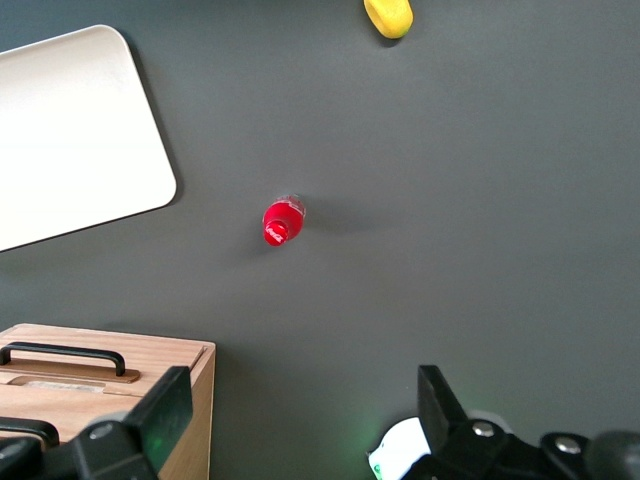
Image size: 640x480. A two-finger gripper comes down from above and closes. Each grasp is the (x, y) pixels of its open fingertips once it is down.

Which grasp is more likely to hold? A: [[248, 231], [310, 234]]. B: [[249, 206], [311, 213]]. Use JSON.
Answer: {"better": "A", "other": "slips"}

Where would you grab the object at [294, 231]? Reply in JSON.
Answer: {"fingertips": [[275, 201], [288, 253]]}

